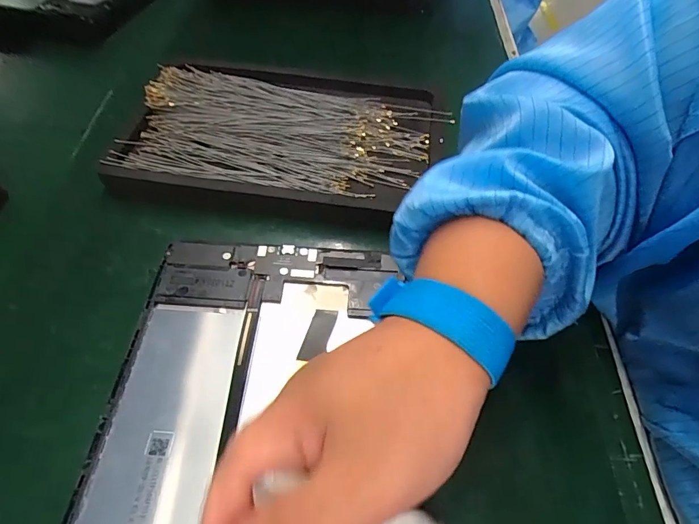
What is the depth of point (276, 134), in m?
0.34
